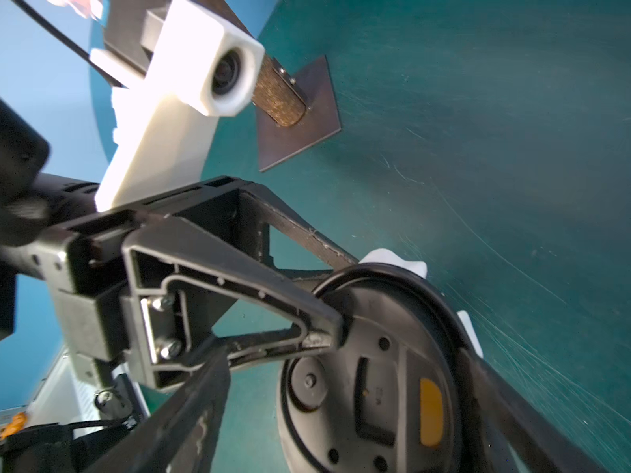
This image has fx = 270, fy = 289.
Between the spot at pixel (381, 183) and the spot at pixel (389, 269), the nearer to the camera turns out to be the spot at pixel (389, 269).
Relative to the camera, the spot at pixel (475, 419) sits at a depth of 8.1 centimetres.
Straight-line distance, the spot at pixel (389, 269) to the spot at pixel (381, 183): 22.3 centimetres.
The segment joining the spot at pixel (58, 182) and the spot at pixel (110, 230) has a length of 5.5 centimetres.
